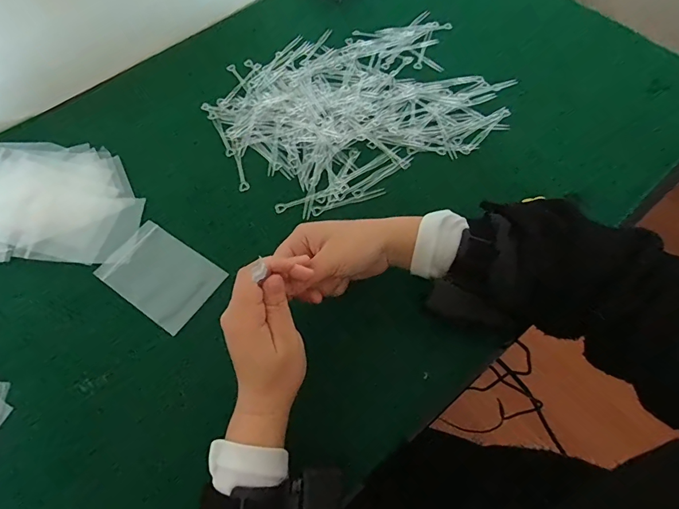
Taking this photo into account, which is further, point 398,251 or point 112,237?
point 112,237

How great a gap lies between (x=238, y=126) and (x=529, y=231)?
367 mm

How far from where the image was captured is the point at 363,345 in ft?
1.740

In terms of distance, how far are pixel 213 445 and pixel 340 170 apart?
31.3 cm

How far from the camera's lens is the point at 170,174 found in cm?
49.5

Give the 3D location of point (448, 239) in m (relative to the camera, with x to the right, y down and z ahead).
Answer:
(0.095, -0.012, 0.354)

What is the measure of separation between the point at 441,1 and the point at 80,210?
2.361ft

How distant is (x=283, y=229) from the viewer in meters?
0.455

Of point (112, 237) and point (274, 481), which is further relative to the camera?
point (112, 237)

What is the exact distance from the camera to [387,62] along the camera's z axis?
55.9 centimetres

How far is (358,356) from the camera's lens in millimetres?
529

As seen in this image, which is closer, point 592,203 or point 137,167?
point 137,167

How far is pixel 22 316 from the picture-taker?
1.360 feet

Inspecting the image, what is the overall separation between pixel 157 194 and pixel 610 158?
2.516 ft

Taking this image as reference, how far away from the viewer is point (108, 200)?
478 millimetres

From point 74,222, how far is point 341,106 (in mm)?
340

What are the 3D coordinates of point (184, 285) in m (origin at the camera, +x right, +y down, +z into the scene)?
(-0.161, 0.032, 0.426)

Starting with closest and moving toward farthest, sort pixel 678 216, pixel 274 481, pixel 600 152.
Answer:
pixel 274 481
pixel 600 152
pixel 678 216

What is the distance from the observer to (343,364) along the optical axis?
528 millimetres

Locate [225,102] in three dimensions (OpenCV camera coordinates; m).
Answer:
(-0.152, -0.201, 0.544)

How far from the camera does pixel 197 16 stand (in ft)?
2.833

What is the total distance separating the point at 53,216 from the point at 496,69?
2.552ft

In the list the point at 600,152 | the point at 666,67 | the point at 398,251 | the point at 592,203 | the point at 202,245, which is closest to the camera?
the point at 398,251
